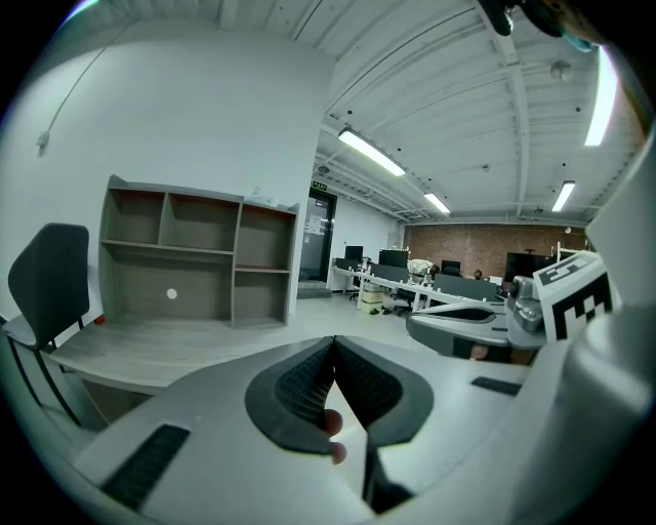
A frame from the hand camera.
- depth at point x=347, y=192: 374 centimetres.
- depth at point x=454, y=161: 190 centimetres.
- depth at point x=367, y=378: 7 centimetres.
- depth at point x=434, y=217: 442 centimetres.
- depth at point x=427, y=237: 466 centimetres.
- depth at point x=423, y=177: 271 centimetres.
